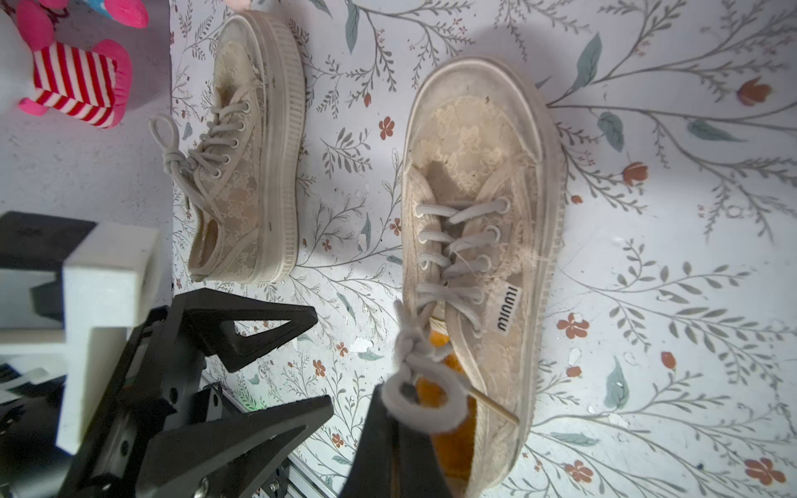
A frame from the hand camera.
Query: Sideways distance, fingertips to the shoe located at (x=482, y=184)?
Result: right by 0.05 m
Query: Give the vertical distance between the gripper's pointing direction and the shoe located at (x=482, y=184) in the hand-mounted camera view.
Result: up by 0.05 m
Query: The shoe located at (x=482, y=184): how far in front of the fingers, along the direction the hand points?
Result: 0.09 m
